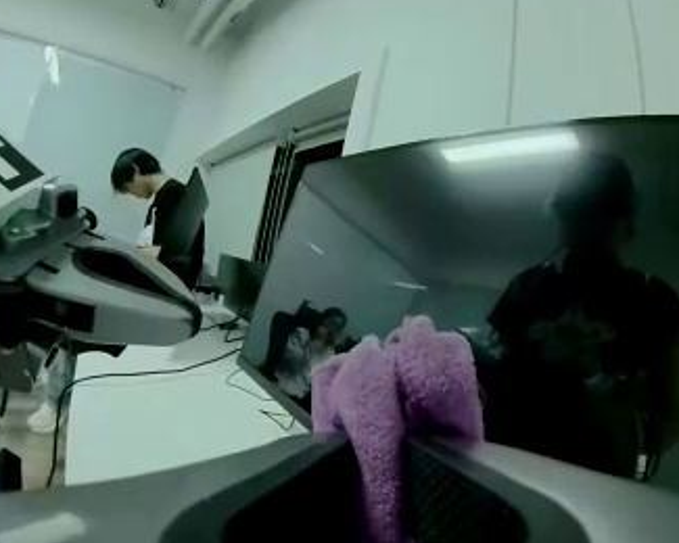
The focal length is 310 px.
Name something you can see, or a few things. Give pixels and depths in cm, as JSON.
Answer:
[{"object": "cloth", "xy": [397, 429], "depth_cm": 9.7}, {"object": "monitor", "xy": [631, 305], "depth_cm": 15.8}]

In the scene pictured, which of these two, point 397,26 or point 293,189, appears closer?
point 397,26

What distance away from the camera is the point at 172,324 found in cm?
18.0

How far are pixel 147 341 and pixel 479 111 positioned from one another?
0.85 meters

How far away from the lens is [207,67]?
8.763ft

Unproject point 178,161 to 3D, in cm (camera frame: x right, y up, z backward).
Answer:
(-149.4, 100.1, -270.6)

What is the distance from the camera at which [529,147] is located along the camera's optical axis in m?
0.25

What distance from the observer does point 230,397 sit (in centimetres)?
62.3

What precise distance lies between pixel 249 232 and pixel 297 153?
0.57m

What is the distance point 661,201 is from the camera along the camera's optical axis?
0.507 ft

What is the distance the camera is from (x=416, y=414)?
0.10m

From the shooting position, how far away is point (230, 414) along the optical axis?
1.820 ft

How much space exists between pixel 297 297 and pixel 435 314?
0.22 meters

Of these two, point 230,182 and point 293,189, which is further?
point 230,182

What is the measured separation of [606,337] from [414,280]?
0.580 feet

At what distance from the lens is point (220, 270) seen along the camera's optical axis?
5.244 feet

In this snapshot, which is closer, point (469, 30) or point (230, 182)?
point (469, 30)

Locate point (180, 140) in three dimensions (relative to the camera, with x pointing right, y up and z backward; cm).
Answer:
(-148.2, 119.5, -268.1)
